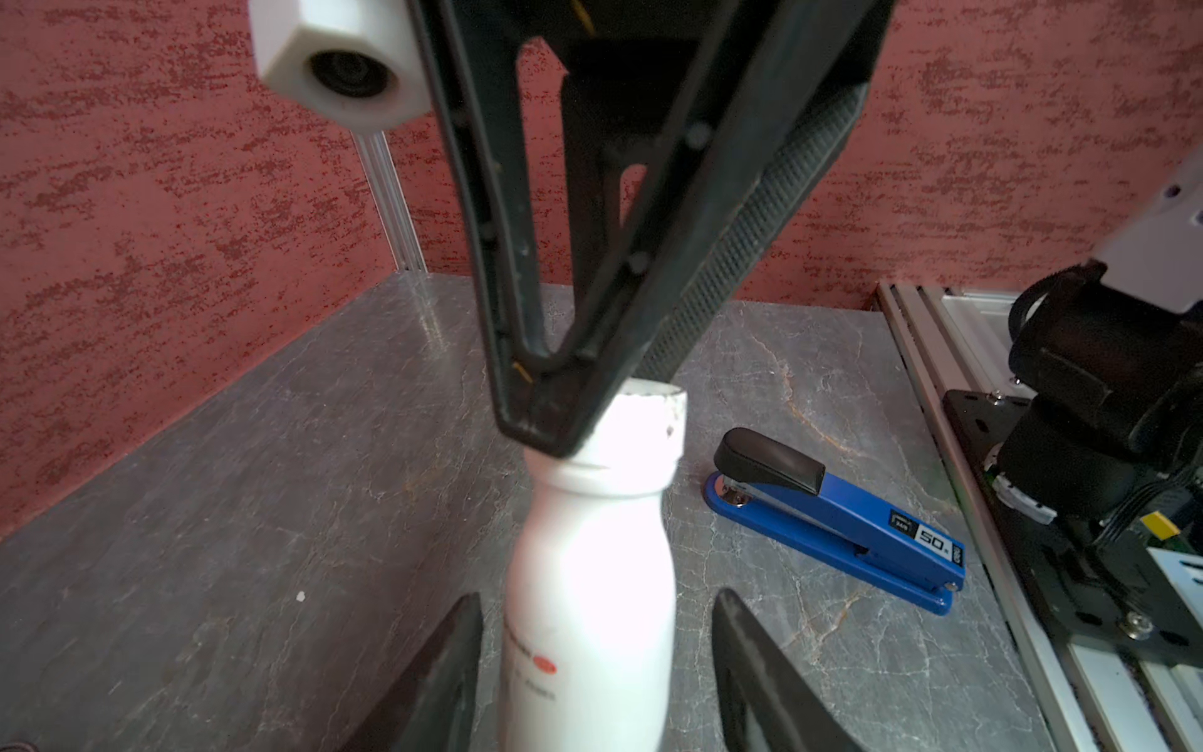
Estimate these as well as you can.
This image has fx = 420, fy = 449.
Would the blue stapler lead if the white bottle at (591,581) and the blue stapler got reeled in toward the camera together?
no
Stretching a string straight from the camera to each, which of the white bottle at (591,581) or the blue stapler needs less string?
the white bottle
